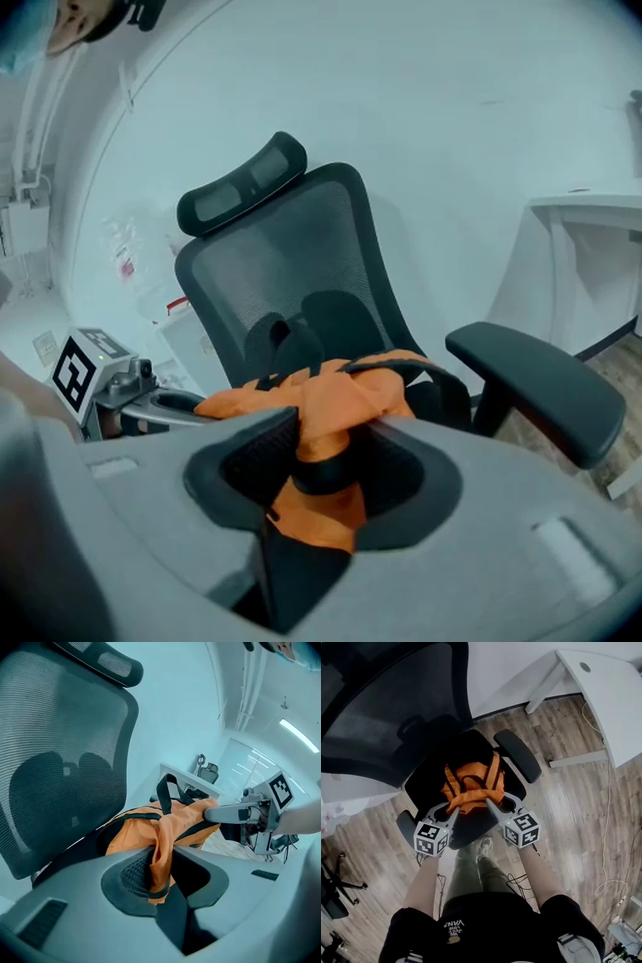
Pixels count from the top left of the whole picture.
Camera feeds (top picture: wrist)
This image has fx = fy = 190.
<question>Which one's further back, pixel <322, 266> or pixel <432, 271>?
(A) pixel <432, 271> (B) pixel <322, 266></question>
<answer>(A)</answer>
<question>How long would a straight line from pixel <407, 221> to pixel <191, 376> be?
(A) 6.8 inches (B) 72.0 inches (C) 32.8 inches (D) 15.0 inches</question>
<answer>(C)</answer>
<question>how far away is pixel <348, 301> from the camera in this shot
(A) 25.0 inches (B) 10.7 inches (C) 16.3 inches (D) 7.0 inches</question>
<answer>(C)</answer>
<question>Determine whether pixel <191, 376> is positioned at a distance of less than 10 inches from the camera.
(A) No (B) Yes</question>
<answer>(A)</answer>
